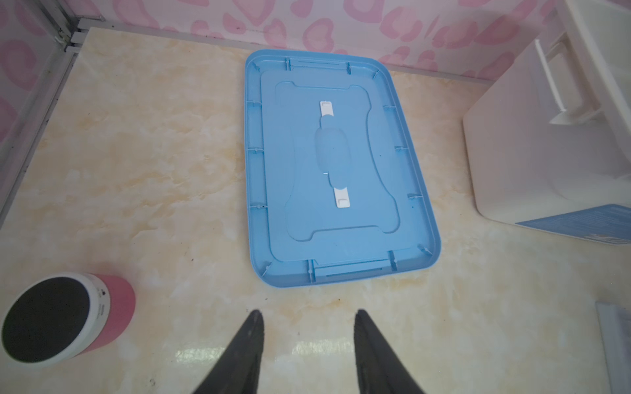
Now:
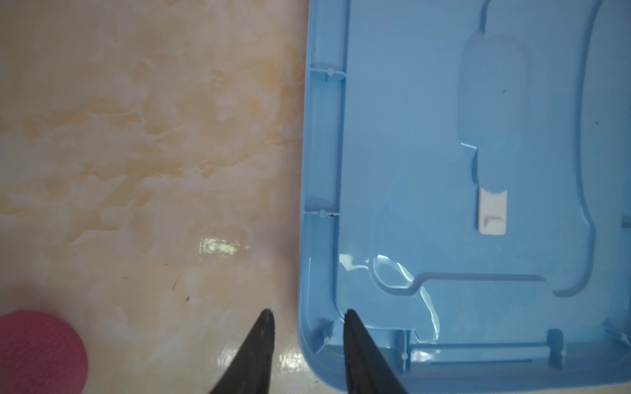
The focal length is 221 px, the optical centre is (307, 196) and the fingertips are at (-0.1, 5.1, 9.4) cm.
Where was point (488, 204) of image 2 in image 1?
[338, 194]
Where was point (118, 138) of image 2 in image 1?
[159, 187]
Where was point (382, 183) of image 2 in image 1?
[287, 191]
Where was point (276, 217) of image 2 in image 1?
[237, 214]
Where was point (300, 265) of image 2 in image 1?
[249, 235]
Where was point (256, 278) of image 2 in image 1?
[229, 244]
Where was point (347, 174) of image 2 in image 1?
[269, 189]
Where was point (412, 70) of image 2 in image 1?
[293, 145]
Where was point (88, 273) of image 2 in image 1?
[139, 252]
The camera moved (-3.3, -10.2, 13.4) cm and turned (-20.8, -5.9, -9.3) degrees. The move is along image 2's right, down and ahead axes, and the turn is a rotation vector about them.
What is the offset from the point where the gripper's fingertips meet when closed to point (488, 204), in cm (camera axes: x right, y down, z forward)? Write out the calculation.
In image 1: (338, 194)
Lens distortion: small
Without the rotation = (338, 194) rotated by (20.8, 5.9, 9.3) degrees = (372, 117)
Parallax in x = 372 - 488 = -116 px
Pixels from centre = 372 - 307 = 65 px
Depth = (focal length * move right - pixels from centre * move ahead) / parallax = (221 * (-3.3) - 65 * 13.4) / (-116) = (-729.3 - 871) / (-116) = -1600.3 / (-116) = 13.8 cm
Right of the camera = (x - centre x) * depth / focal length = (488 - 307) * 13.8 / 221 = 11.3 cm
Down from the camera = (y - centre y) * depth / focal length = (204 - 196) * 13.8 / 221 = 0.5 cm
Offset = (right, down, depth) - fingertips = (11.3, 0.5, 13.8) - (-0.1, 5.1, 9.4) = (11.4, -4.6, 4.4) cm
Is that point where the fingertips would close? no
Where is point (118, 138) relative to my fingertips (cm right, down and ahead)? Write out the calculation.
In image 1: (159, 187)
Lens distortion: small
Without the rotation = (159, 187) rotated by (20.8, 5.9, 9.3) degrees = (187, 81)
Parallax in x = 187 - 118 = 69 px
Pixels from centre = 187 - 307 = -120 px
Depth = (focal length * move right - pixels from centre * move ahead) / parallax = (221 * (-3.3) - (-120) * 13.4) / 69 = (-729.3 - (-1608)) / 69 = 878.7 / 69 = 12.7 cm
Right of the camera: about -10.8 cm
Down from the camera: about -3.2 cm
Offset = (right, down, depth) - fingertips = (-10.8, -3.2, 12.7) - (-0.1, 5.1, 9.4) = (-10.7, -8.3, 3.3) cm
Is that point where the fingertips would close? no
